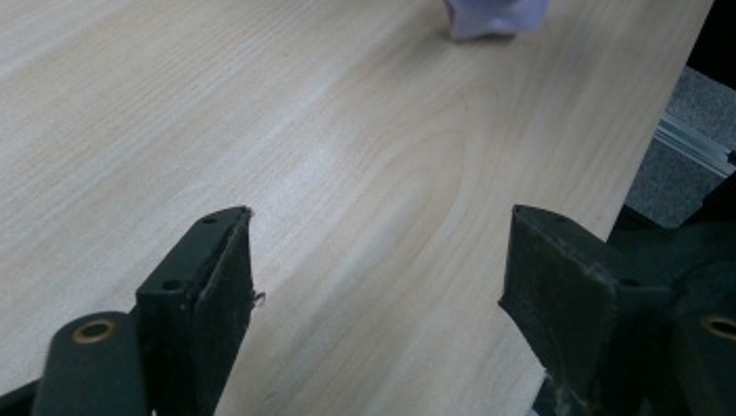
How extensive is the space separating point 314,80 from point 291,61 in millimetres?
12

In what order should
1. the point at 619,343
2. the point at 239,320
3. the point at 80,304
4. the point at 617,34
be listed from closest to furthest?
the point at 619,343
the point at 239,320
the point at 80,304
the point at 617,34

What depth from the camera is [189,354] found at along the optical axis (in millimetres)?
65

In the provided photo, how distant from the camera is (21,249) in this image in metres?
0.118

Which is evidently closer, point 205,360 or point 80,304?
point 205,360

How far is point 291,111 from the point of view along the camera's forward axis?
158 mm

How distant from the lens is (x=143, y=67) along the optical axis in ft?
0.506

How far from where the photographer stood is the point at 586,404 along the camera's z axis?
0.240ft

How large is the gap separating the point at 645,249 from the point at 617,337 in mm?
238

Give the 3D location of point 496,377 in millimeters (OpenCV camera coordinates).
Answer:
(36, 48, 130)

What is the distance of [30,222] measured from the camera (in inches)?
4.80

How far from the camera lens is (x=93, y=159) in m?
0.135

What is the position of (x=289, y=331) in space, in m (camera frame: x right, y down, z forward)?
(-0.022, 0.034, 0.124)

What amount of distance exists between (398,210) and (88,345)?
0.103 metres

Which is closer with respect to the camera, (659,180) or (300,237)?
(300,237)

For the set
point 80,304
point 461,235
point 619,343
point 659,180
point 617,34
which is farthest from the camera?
point 659,180

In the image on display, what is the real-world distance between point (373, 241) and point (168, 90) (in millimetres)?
87

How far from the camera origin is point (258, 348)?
120 mm

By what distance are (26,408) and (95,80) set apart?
124 millimetres

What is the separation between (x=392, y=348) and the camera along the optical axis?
0.418 feet

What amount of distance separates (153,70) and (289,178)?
0.210ft

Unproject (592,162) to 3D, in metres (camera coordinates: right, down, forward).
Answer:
(0.085, -0.017, 0.176)

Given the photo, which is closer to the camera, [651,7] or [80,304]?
[80,304]
